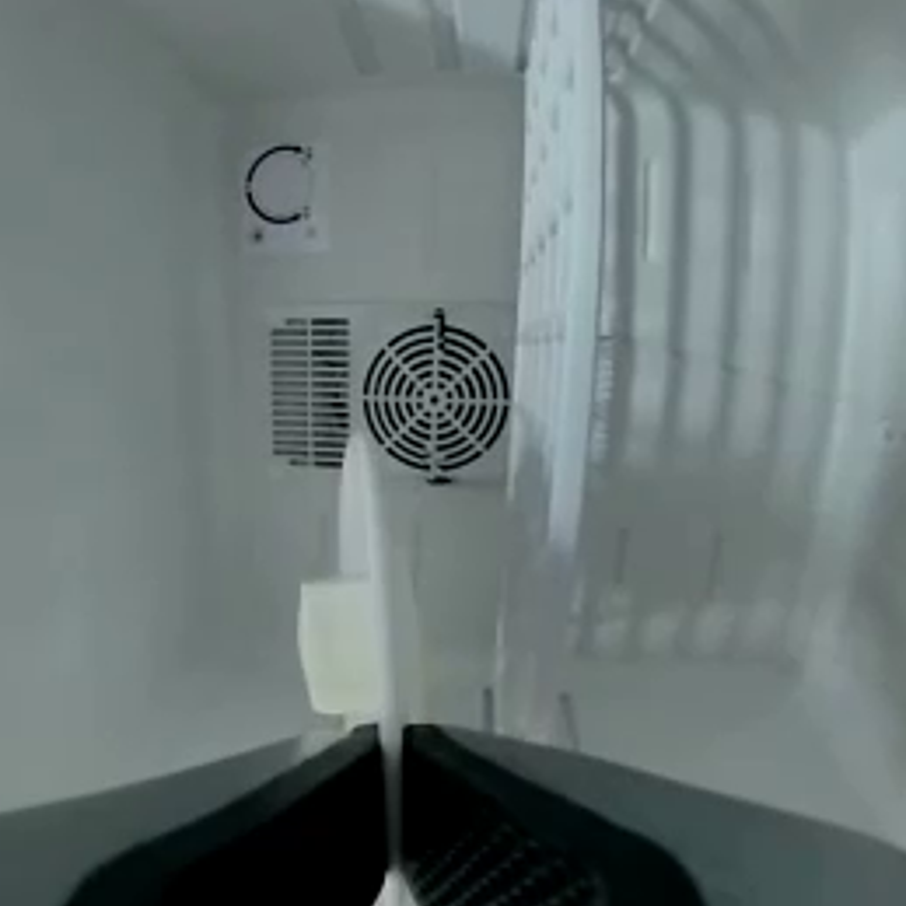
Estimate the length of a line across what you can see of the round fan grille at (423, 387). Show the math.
True span ≈ 7.6 cm
Edge pixels: (383, 347), (487, 451)
Span in the image = √((487 − 383)² + (451 − 347)²) = 147 px
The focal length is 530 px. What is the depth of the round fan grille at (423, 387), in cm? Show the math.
Depth = focal length × true span / span in the image = 530 × 7.6 / 147 = 27.4 cm
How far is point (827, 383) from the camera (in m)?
0.23
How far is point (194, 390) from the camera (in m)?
0.28
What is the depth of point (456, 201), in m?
0.25
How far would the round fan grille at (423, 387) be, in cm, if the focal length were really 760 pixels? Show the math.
Depth = focal length × true span / span in the image = 760 × 7.6 / 147 = 39.3 cm
